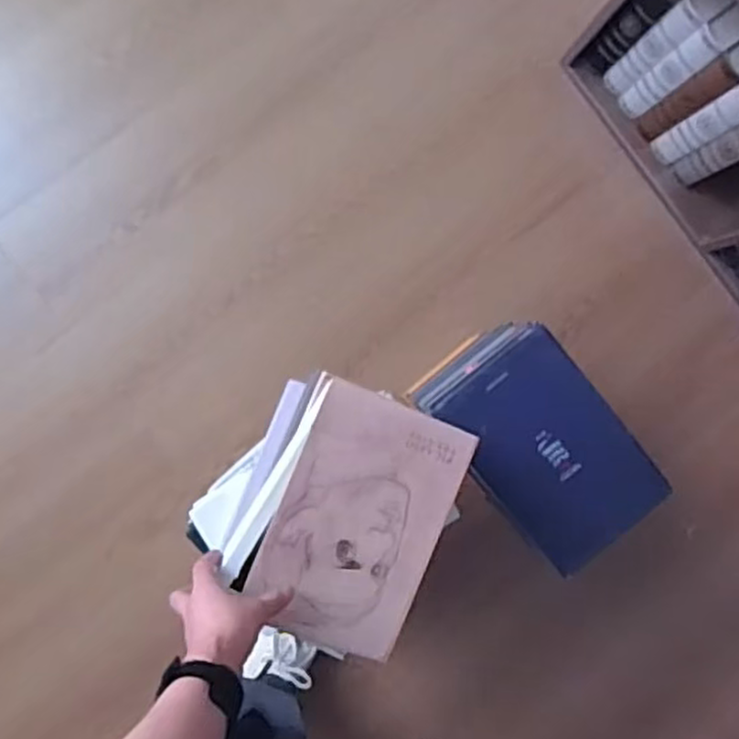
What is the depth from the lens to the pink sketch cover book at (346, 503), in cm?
70.2
